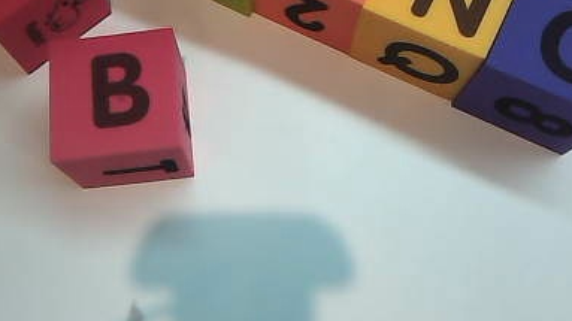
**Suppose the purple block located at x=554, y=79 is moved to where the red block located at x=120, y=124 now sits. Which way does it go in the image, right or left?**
Left

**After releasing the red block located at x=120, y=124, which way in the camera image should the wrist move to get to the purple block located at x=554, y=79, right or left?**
Right

